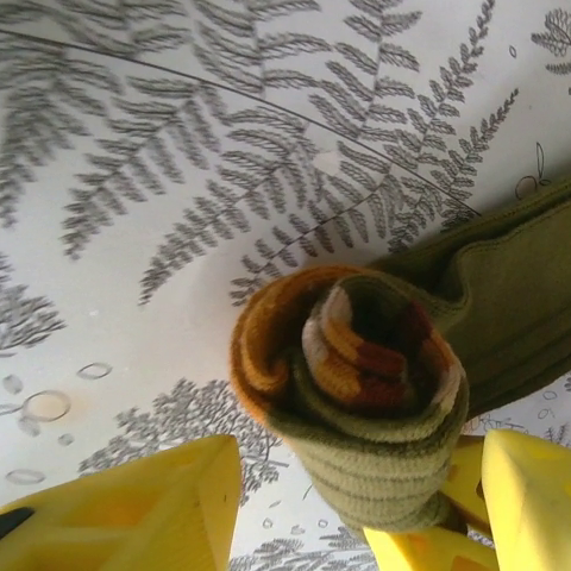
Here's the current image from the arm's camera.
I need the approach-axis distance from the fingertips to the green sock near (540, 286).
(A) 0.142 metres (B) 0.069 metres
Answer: B
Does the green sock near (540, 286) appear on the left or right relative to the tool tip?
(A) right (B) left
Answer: A
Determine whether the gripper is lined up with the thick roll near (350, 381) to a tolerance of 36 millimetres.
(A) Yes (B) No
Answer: A
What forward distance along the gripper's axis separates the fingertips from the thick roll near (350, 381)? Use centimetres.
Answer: 0.6 centimetres
